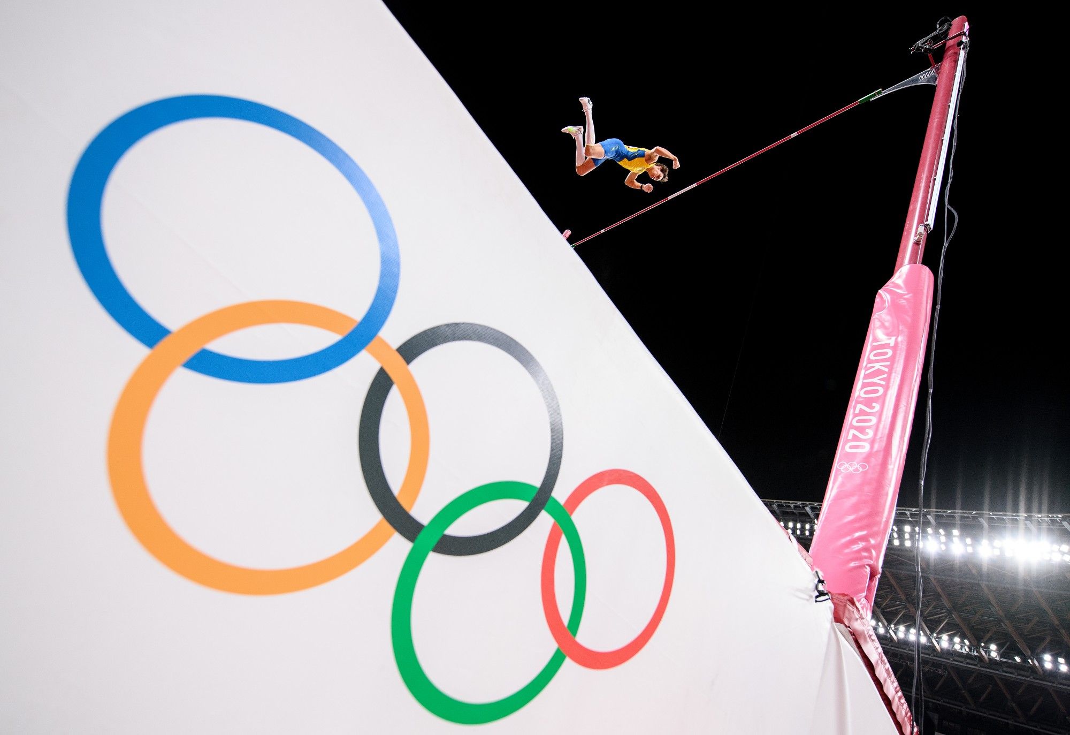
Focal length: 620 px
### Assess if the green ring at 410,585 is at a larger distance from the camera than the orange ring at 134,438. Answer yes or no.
Yes

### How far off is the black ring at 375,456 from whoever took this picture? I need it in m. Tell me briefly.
Relative to the camera, the black ring at 375,456 sits at a depth of 0.625 meters.

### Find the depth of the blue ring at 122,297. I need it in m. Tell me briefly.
The camera is separated from the blue ring at 122,297 by 0.520 meters.

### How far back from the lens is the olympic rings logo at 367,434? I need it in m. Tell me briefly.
In this image, the depth of the olympic rings logo at 367,434 is roughly 0.623 meters.

